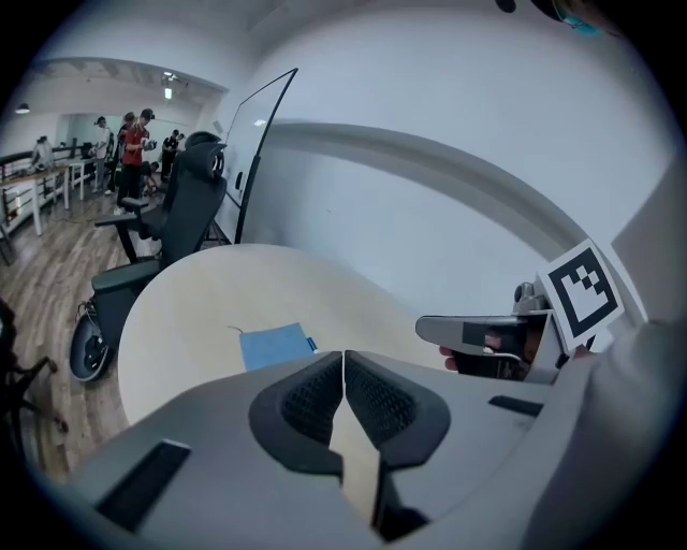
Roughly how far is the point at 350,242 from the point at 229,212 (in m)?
2.144

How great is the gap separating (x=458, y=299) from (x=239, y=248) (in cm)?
108.6

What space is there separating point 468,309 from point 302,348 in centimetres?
78.5

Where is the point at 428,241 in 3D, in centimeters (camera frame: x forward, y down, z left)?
(75.2, -16.4, -43.0)

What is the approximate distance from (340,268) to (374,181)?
1.797 ft

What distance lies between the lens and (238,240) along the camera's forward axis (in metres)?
0.984

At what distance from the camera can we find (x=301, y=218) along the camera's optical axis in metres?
1.221

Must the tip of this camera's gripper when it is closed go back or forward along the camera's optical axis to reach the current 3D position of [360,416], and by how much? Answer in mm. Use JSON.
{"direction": "back", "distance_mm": 22}

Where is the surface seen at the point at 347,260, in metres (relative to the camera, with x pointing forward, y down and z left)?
(1.040, -0.086, -0.025)

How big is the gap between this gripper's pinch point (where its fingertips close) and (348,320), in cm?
46.7

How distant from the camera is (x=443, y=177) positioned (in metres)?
0.653

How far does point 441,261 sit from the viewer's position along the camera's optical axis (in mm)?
731

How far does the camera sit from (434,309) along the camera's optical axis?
780 millimetres

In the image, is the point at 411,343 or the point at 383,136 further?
the point at 383,136

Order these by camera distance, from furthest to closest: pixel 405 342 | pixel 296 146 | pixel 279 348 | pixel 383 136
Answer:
pixel 296 146, pixel 383 136, pixel 405 342, pixel 279 348

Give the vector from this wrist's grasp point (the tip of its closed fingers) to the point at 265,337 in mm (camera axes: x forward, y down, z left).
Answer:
(254, 105, 200)

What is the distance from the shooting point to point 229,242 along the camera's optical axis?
2073mm

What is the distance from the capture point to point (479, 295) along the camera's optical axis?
2.118 ft

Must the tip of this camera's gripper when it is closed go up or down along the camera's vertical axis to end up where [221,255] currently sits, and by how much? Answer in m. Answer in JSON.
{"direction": "up", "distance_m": 0.131}

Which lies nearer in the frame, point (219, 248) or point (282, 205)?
point (219, 248)

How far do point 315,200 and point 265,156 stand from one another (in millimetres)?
978

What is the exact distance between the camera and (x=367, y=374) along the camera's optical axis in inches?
3.30

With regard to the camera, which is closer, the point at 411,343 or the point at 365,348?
the point at 365,348

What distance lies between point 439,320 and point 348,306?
50.6 cm

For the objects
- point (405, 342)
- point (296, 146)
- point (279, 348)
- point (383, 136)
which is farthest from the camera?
point (296, 146)

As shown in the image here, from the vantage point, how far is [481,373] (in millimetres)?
119

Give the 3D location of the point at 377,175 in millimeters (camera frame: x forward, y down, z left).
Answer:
(838, -565, -195)
